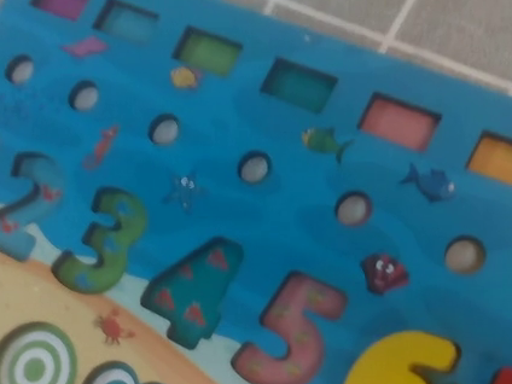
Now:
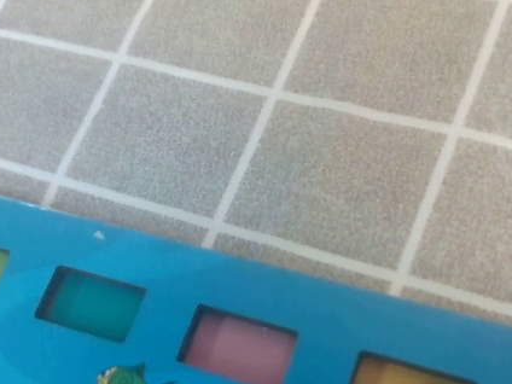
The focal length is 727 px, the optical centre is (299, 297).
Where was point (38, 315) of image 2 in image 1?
[262, 90]
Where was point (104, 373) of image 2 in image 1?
[306, 131]
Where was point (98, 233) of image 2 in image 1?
[306, 37]
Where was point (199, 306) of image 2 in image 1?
[374, 92]
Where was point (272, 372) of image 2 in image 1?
[420, 140]
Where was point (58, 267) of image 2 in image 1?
[276, 58]
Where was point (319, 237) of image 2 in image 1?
[462, 55]
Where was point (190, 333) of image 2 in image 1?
[366, 111]
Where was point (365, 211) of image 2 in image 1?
[497, 40]
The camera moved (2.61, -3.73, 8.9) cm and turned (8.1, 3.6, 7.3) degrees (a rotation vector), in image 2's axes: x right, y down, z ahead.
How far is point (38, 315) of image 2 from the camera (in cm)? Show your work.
Same point in image 1: (262, 90)
Lens distortion: small
Without the rotation = (262, 90) rotated by (-8.1, -3.6, -7.3) degrees = (199, 205)
Shift in x = 199 - 38 = 161 px
Pixels from centre = 199 - 299 = -100 px
Depth = (focal length · move right - pixels from centre · move ahead) / shift = (727 · 2.61 - (-100) · 8.9) / 161 = (1897.47 - (-890)) / 161 = 2787.47 / 161 = 17.3 cm
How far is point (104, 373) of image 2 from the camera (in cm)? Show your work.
Same point in image 1: (306, 131)
Lens distortion: small
Without the rotation = (306, 131) rotated by (-8.1, -3.6, -7.3) degrees = (246, 239)
Shift in x = 246 - 104 = 142 px
Pixels from centre = 246 - 299 = -53 px
Depth = (focal length · move right - pixels from centre · move ahead) / shift = (727 · 2.61 - (-53) · 8.9) / 142 = (1897.47 - (-471.7)) / 142 = 2369.17 / 142 = 16.7 cm
